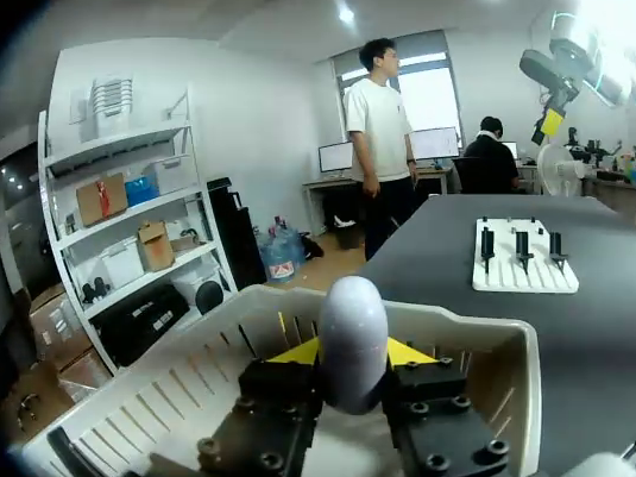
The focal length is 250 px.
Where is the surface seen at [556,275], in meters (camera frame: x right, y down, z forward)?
(0.310, 0.047, 0.213)

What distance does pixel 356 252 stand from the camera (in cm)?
247.8

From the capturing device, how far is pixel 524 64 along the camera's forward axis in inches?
8.86

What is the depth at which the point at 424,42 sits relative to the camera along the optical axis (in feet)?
7.291

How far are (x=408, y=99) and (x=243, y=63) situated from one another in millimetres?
2108

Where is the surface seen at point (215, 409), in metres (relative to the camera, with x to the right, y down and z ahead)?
(-0.097, 0.150, 0.172)

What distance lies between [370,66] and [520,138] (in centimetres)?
212.4

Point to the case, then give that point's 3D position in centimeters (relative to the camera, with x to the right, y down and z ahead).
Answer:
[353, 336], at (1.1, 3.1, 7.6)

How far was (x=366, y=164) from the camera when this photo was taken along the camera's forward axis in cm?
117.8

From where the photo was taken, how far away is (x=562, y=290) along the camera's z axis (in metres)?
0.188

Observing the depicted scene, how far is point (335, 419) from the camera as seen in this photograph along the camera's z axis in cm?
15.4

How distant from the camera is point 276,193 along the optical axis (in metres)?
2.787

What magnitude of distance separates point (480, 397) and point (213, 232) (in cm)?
179.7

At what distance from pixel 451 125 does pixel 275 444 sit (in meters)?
3.297

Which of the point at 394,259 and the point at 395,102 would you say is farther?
the point at 395,102

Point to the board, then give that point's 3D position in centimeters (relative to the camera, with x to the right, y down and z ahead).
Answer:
(526, 262), at (28.3, 3.2, 25.5)

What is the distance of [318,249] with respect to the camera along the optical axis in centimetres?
258.4

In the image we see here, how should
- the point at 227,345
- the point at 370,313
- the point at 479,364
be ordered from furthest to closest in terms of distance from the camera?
the point at 227,345 > the point at 479,364 > the point at 370,313

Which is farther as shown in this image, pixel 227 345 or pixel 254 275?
pixel 254 275
